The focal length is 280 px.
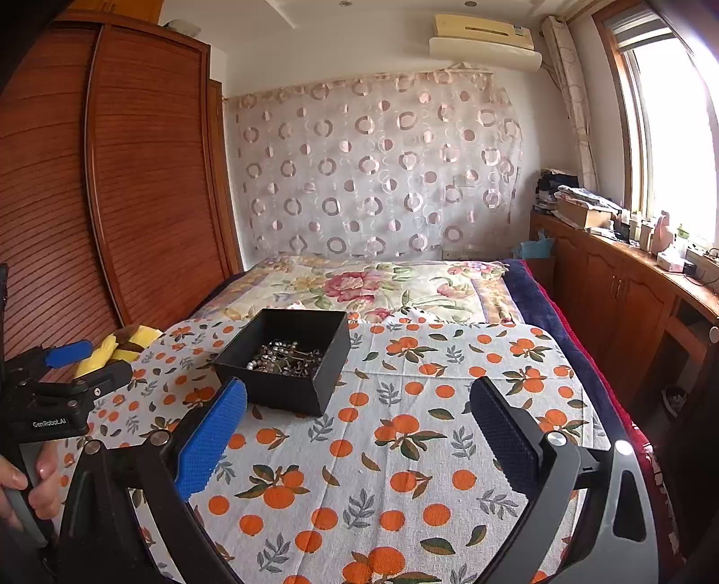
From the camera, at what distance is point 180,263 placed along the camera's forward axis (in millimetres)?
1036

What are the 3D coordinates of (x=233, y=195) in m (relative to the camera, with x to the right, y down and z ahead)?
(-1.107, -0.950, 2.134)

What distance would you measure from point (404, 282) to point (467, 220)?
1.11 metres

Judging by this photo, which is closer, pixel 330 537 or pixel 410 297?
pixel 330 537

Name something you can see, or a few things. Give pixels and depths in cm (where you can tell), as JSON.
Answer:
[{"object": "cloth", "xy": [404, 449], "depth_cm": 22.6}, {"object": "jewelry", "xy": [283, 357]}]

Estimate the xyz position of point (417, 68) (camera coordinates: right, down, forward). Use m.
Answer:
(0.445, -1.774, 1.497)

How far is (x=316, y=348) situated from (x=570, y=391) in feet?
1.10

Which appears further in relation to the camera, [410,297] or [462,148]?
[462,148]

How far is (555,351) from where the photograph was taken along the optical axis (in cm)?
31.1

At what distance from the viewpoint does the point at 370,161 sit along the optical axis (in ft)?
6.21

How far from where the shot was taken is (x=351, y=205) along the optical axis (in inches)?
81.29

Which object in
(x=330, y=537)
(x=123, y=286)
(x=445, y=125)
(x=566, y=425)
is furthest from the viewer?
(x=445, y=125)

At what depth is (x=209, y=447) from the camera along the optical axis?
0.234 ft

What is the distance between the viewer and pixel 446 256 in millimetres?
2129

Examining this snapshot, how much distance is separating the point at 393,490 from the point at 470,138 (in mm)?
2175

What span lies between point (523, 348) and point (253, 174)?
2336 millimetres

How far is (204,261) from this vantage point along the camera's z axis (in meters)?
1.20

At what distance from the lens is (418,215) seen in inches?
79.94
